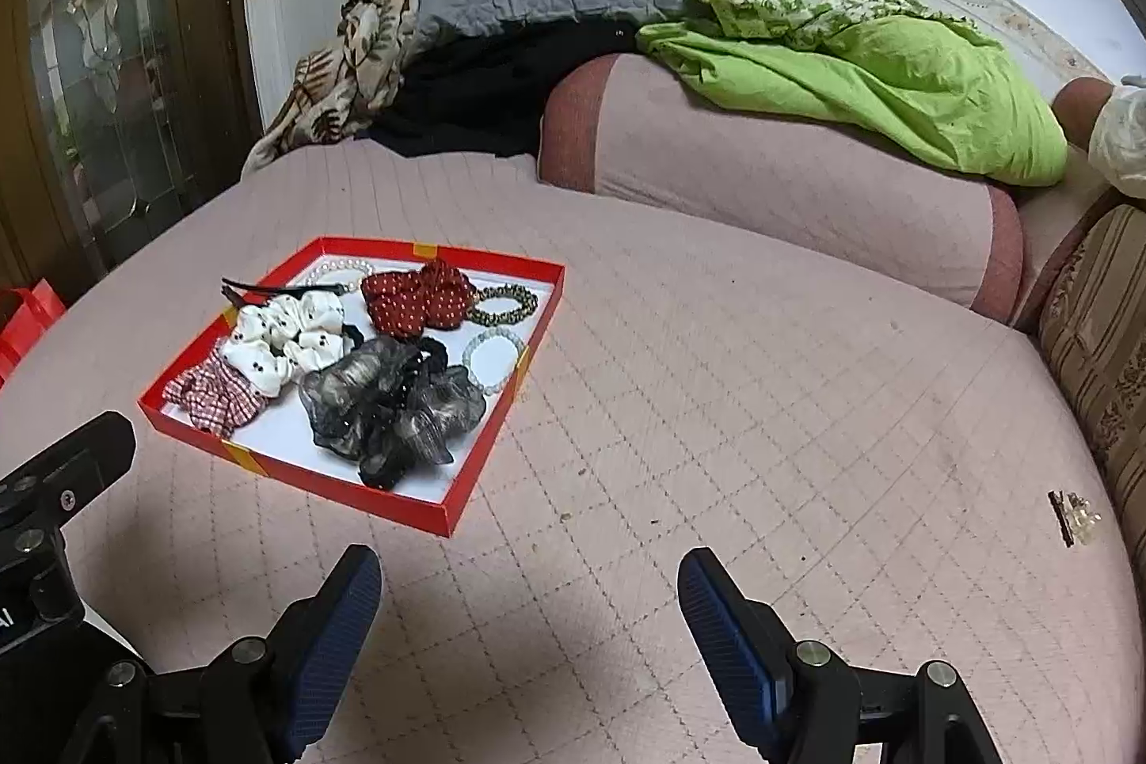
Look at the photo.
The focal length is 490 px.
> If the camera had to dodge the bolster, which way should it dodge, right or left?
Left
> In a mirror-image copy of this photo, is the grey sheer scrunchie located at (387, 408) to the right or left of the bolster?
Right
